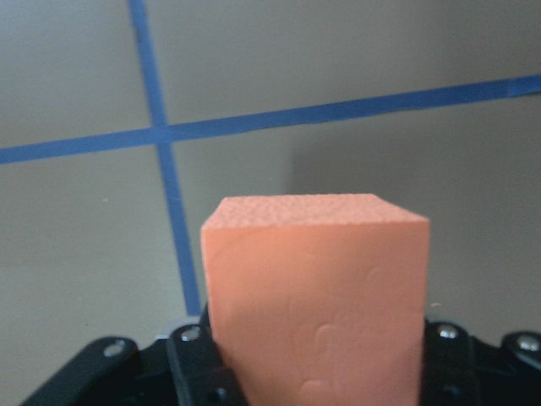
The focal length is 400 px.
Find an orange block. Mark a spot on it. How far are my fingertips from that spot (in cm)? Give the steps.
Where the fingertips would meet: pixel (305, 297), depth ≈ 15.9 cm
Orange block: pixel (316, 277), depth ≈ 10.6 cm
Ahead = object depth − fingertip depth = 10.6 − 15.9 = -5.3 cm
Right of the fingertips ≈ -0.1 cm
Down from the fingertips ≈ -1.9 cm
Total distance = √(ahead² + right² + down²) = √((-5.3)² + (-0.1)² + (-1.9)²) = 5.6 cm
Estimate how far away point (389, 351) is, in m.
0.110
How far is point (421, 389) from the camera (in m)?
0.080
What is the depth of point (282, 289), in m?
0.106
